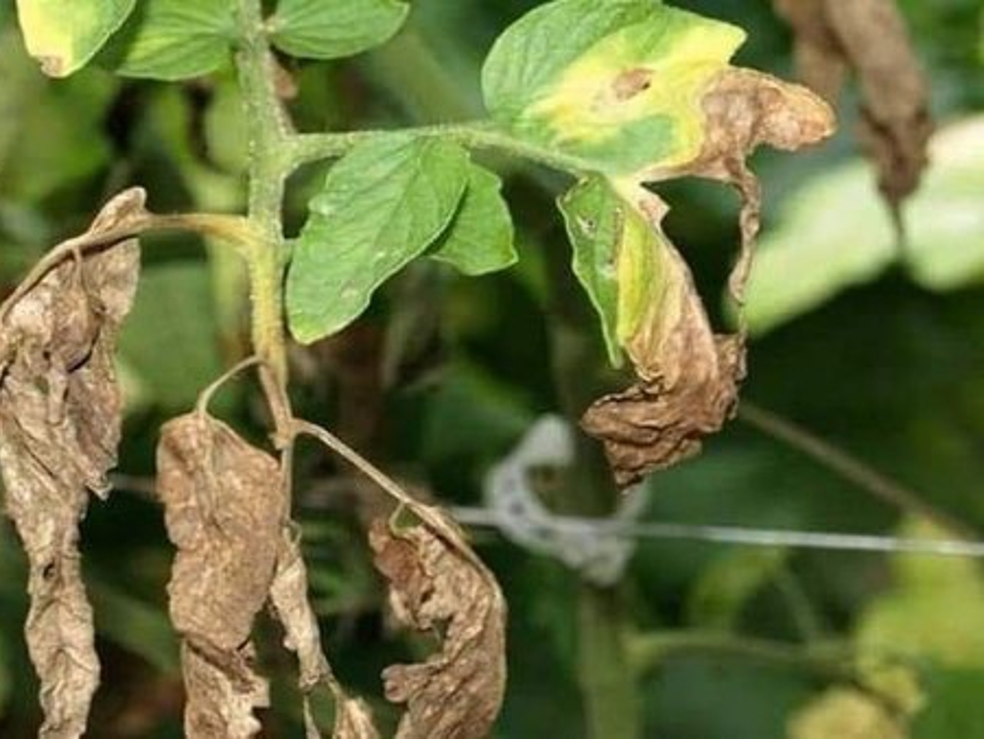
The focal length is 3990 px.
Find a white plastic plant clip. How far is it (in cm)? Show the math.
Position in the image: (549, 528)
Edges: (506, 458), (622, 571)
Apparent size = √((622 - 506)² + (571 - 458)²) = 162 px
Real size ≈ 2.8 cm
Depth = focal length · real size / apparent size = 3990 · 2.8 / 162 = 69.0 cm
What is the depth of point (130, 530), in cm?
74.5
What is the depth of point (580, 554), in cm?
67.6
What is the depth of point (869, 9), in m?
0.58
